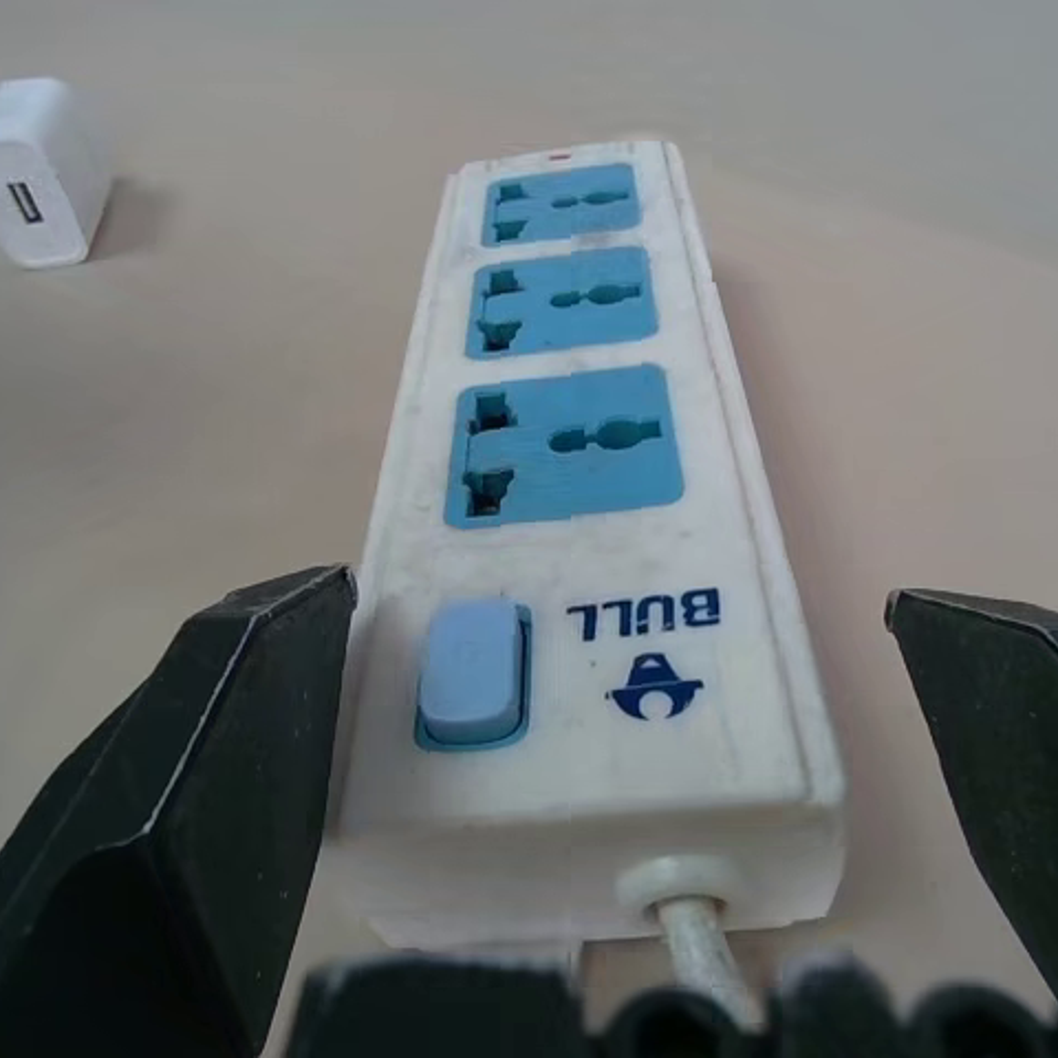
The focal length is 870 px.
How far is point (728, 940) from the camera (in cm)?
10.7
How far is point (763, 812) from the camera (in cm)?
8.8
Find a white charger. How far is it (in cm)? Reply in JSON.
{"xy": [34, 144], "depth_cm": 22.3}
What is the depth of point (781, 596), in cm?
10.3
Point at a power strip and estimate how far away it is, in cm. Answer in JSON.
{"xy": [583, 532], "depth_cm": 11.5}
